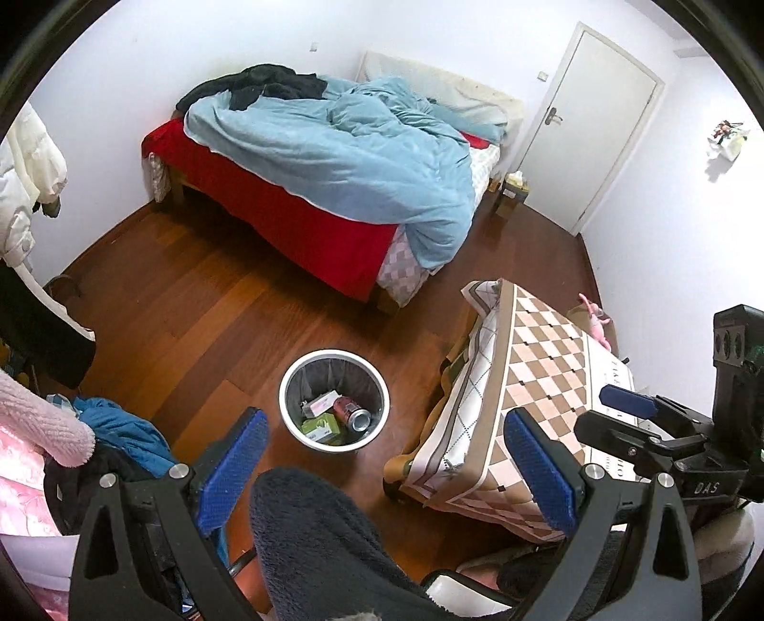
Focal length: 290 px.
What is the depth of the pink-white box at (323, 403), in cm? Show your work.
Real size ≈ 11.4 cm
Endpoints: (302, 414), (340, 395)
Apparent size = √((340 - 302)² + (414 - 395)²) = 42 px
Depth = focal length × real size / apparent size = 290 × 11.4 / 42 = 78.7 cm
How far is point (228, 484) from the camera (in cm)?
8.1
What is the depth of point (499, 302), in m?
0.724
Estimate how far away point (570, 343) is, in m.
0.709
